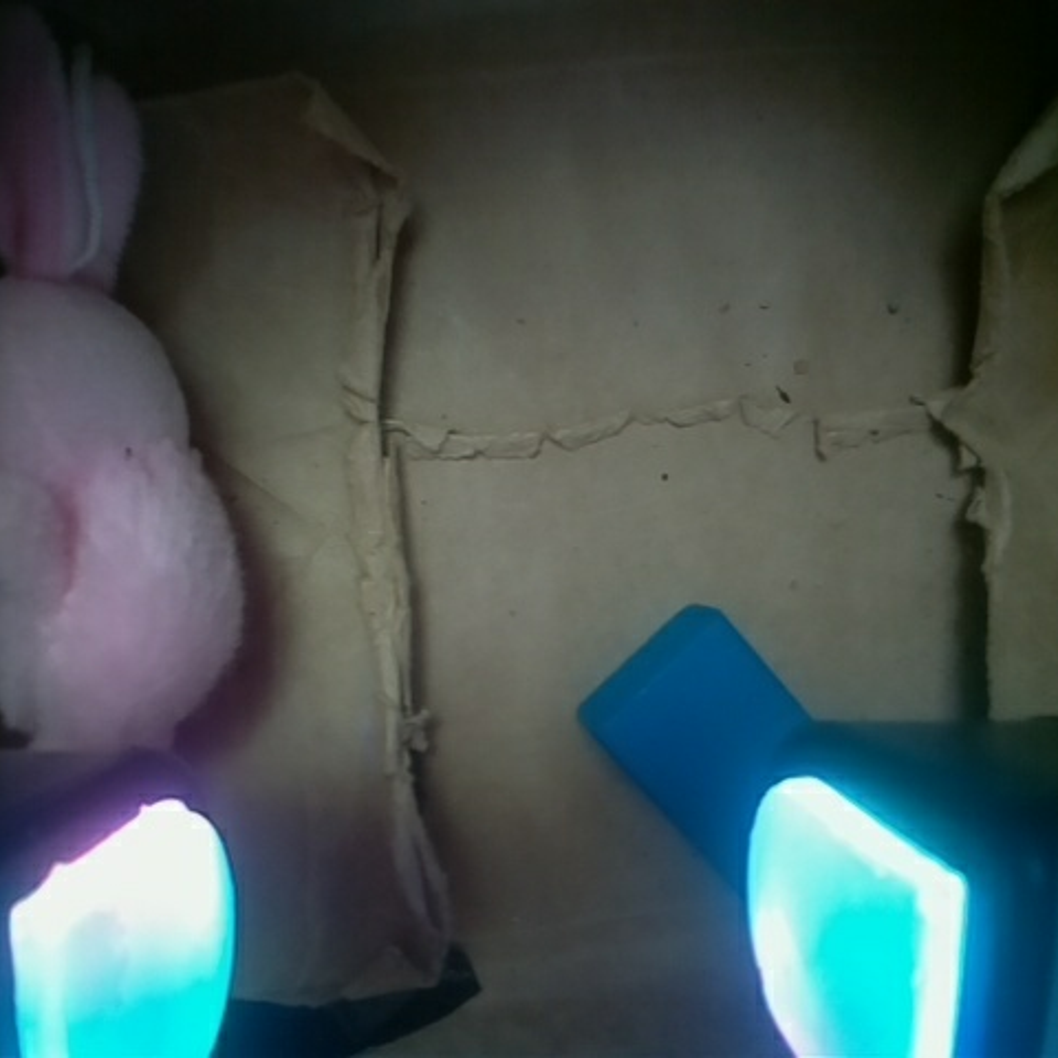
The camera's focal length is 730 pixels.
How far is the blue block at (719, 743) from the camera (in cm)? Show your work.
Real size ≈ 2.9 cm
Edge pixels: (655, 804), (782, 684)
Size in the image = √((782 - 655)² + (804 - 684)²) = 175 px
Distance = focal length × real size / size in the image = 730 × 2.9 / 175 = 12.1 cm
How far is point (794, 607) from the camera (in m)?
0.130
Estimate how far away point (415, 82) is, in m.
0.121
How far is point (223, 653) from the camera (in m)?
0.102
